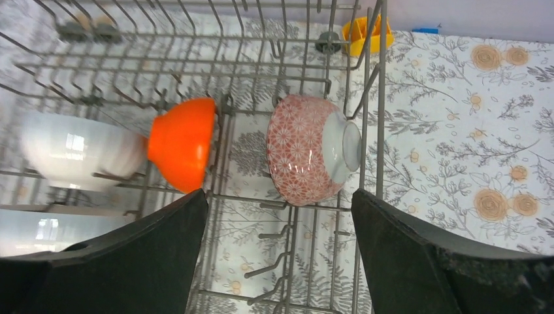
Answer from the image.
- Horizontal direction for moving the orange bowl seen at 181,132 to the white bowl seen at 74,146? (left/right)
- Left.
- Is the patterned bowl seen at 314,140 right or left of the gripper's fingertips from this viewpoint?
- Right.
